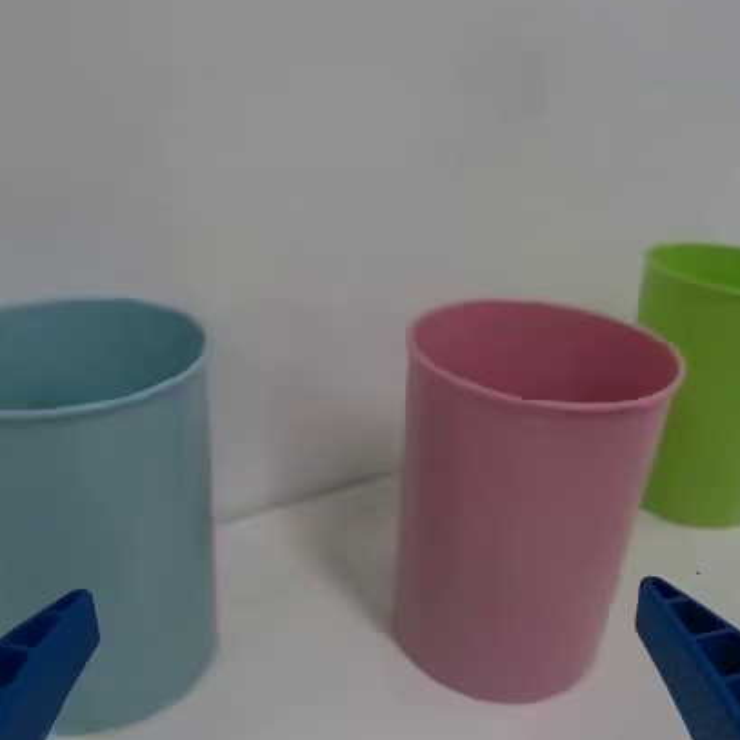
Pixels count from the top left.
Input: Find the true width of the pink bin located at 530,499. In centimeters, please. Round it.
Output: Around 14 centimeters.
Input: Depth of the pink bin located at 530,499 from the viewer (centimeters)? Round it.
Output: Around 39 centimeters.
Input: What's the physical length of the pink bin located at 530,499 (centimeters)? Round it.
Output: Around 27 centimeters.
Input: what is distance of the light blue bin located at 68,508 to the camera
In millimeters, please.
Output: Around 354 millimeters.
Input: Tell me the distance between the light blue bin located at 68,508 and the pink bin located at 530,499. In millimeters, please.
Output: Around 238 millimeters.
